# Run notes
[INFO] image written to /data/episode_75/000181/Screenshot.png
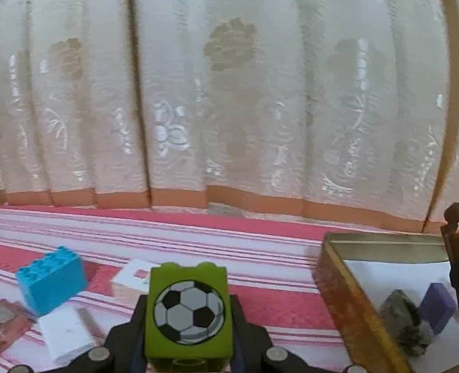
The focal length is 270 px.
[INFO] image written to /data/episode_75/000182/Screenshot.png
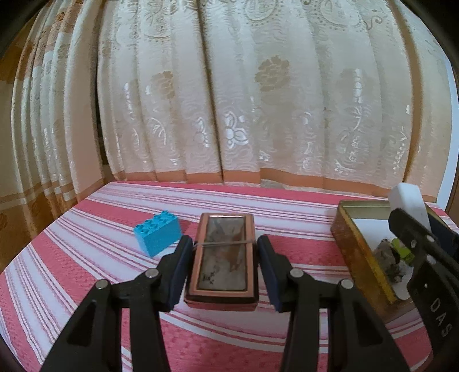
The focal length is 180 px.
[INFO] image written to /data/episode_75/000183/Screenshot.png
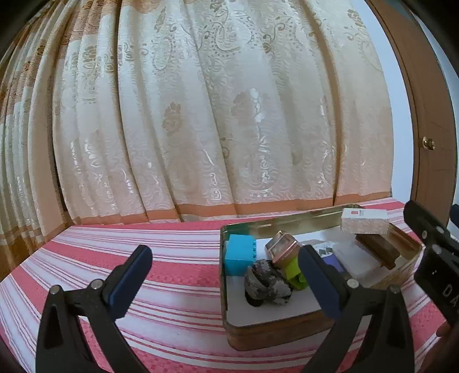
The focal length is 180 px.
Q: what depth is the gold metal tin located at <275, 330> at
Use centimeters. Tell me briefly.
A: Somewhere near 11.1 centimeters.
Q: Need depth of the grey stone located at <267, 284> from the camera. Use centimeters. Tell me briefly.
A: About 17.4 centimeters from the camera.
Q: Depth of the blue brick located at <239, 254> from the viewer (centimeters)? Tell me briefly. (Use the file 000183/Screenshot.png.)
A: Roughly 23.4 centimeters from the viewpoint.
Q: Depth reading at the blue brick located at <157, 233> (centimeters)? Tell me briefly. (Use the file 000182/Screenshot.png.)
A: 22.3 centimeters or so.
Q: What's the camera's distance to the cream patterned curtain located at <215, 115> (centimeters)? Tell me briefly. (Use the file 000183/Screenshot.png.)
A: Approximately 37.8 centimeters.
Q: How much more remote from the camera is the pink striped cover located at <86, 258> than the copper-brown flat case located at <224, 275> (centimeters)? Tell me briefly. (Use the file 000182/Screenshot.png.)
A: 11.2 centimeters, approximately.
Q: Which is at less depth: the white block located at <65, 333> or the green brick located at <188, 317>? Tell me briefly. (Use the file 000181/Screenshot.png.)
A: the green brick
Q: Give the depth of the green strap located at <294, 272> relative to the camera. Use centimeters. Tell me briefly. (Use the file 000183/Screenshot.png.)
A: About 18.3 centimeters.
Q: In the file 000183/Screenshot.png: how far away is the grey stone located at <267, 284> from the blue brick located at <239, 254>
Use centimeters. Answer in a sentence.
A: I get 6.8 centimeters.
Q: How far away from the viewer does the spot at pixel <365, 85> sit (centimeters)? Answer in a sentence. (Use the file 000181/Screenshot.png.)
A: I'd estimate 35.6 centimeters.
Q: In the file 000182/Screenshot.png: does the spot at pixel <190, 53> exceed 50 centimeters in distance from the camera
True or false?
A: false
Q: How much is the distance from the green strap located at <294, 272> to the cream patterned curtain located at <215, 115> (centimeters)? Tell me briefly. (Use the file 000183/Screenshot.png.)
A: Around 35.6 centimeters, point to point.
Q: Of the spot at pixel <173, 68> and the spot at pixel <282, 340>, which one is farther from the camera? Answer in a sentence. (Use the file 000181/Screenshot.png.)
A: The spot at pixel <173, 68> is the farther one.
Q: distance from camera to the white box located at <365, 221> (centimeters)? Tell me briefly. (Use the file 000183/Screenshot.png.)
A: About 18.4 centimeters.
